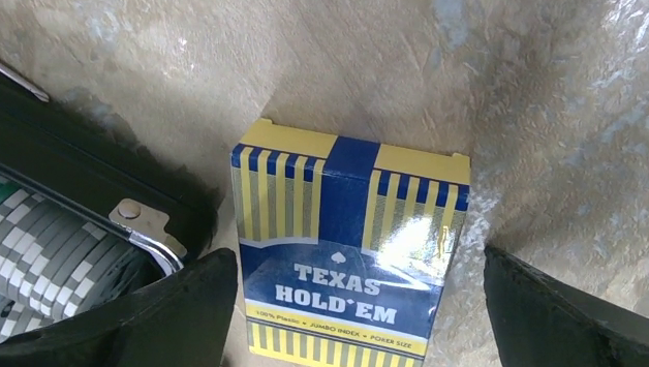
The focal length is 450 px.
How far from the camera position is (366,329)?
14.9 cm

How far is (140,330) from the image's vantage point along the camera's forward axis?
88mm

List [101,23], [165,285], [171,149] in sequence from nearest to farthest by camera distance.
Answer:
[165,285] → [101,23] → [171,149]

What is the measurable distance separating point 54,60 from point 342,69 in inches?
3.65

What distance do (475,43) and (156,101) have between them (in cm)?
9.8

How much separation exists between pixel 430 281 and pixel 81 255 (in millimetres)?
102

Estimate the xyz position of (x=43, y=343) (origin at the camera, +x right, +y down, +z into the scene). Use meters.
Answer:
(-0.043, 0.025, 0.073)

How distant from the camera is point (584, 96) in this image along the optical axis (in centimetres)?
10.9

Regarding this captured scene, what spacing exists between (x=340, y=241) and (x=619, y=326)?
73mm

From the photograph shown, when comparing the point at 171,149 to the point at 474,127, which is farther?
the point at 171,149

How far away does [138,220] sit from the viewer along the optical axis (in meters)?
0.133

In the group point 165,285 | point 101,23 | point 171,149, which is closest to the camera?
point 165,285

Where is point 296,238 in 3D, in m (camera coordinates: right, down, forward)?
(-0.008, 0.016, 0.134)

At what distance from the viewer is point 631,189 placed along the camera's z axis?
0.391 ft

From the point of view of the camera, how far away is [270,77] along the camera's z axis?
0.131m

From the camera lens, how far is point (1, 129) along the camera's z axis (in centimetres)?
13.7

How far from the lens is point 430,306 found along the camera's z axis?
0.445 ft

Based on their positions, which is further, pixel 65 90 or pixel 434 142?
pixel 65 90

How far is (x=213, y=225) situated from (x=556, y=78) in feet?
0.367

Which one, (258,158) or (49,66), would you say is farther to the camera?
(49,66)

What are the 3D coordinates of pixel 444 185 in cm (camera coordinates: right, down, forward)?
(3.1, 0.1, 11.4)

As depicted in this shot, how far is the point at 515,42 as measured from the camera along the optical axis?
107 millimetres

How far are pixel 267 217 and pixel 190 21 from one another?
59 mm
